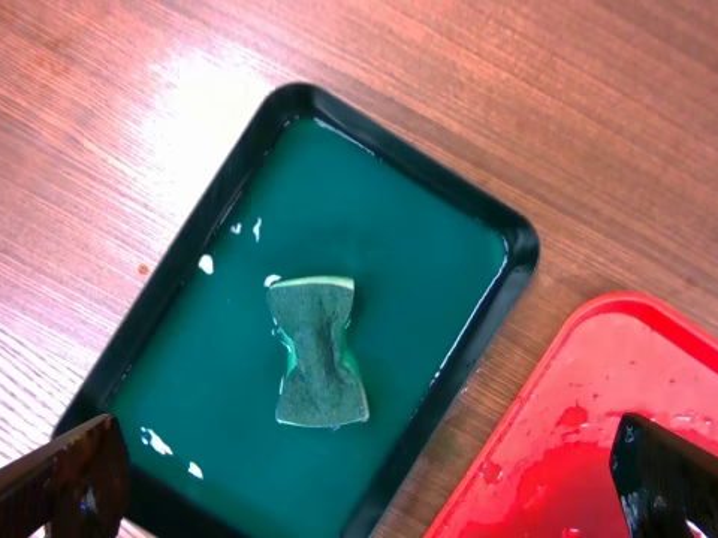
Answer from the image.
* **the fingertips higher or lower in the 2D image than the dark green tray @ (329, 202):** lower
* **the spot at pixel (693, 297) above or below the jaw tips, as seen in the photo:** above
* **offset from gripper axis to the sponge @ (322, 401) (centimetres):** left 3.0, down 12.9
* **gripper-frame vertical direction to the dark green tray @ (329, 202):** down
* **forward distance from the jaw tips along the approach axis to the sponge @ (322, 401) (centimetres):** 15.9
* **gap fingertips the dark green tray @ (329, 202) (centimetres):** 24.0
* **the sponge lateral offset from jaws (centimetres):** left 3.0
